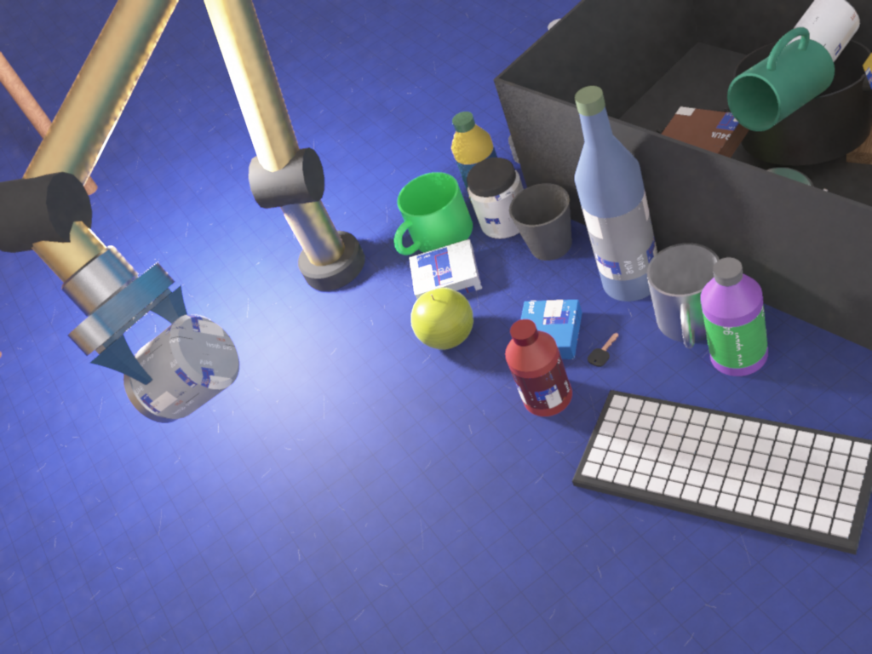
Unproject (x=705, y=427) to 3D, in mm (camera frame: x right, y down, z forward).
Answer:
(300, 111, 1153)

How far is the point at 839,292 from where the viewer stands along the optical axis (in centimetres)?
113.7

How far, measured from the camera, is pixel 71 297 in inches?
41.13

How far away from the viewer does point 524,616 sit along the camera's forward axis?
42.82 inches

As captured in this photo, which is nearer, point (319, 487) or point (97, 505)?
point (319, 487)

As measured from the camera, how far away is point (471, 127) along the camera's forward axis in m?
1.426

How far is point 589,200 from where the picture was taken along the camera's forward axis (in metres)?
1.204

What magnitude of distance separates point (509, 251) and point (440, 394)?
24.9cm

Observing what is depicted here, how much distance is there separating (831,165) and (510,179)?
421mm

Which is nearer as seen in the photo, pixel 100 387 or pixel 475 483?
pixel 475 483

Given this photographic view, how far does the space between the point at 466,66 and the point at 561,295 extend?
0.575m

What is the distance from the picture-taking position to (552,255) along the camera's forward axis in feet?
4.587

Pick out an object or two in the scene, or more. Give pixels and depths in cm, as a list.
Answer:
- mug (680, 278): 128.3 cm
- bottle (613, 203): 119.6 cm

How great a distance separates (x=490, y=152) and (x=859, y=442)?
0.636 m

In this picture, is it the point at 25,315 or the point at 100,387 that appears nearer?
the point at 100,387

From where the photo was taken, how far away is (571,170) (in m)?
1.356

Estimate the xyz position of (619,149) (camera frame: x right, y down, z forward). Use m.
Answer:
(0.208, -0.201, 1.173)

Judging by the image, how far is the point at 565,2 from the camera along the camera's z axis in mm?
1794
